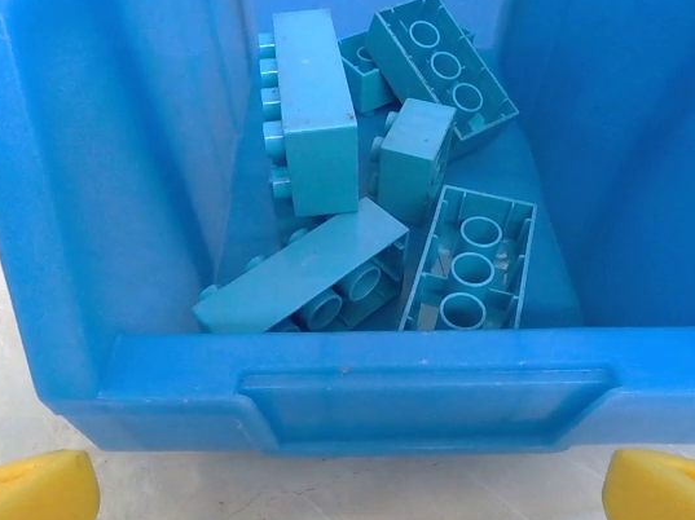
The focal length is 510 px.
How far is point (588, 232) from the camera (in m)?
0.165
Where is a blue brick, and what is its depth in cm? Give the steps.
Location: (470, 283)
Edges: (422, 256), (526, 279)
Span in the image = √((526 - 422)² + (279 - 256)²) = 107 px
Actual span ≈ 3.1 cm
Distance from the camera = focal length · actual span / span in the image = 510 · 3.1 / 107 = 14.8 cm
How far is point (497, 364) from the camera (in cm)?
10.1
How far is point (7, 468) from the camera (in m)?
0.082
